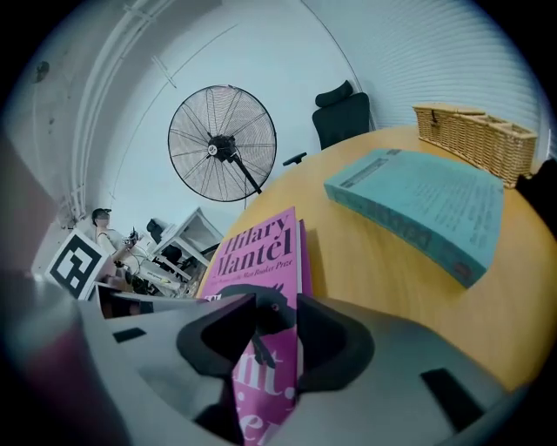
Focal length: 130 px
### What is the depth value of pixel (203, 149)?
736 millimetres

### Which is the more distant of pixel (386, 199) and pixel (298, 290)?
pixel (386, 199)

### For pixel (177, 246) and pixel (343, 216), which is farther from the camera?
pixel (177, 246)

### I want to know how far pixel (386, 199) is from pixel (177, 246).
2733 millimetres

